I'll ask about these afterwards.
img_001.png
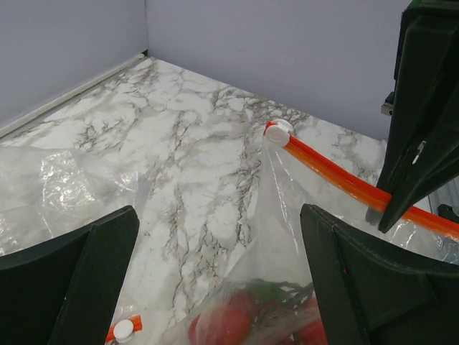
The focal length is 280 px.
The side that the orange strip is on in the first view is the right.
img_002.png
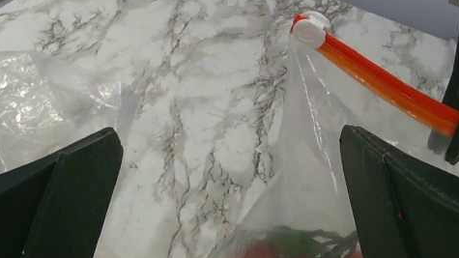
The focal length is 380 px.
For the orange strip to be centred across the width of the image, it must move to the left.
